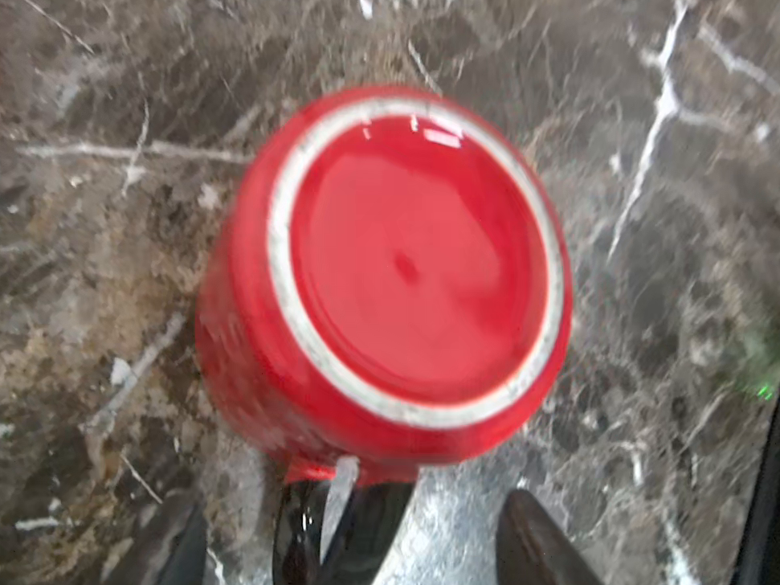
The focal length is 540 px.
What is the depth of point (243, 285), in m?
0.106
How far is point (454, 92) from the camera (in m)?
0.245
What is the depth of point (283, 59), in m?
0.222
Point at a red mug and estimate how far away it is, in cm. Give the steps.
Location: (385, 300)
Edge pixels: (227, 220), (480, 454)
Apparent size = sqrt((480 - 227)^2 + (454 - 220)^2) = 345 px
Real size: about 6.7 cm
Distance = focal length * real size / apparent size = 540 * 6.7 / 345 = 10.5 cm
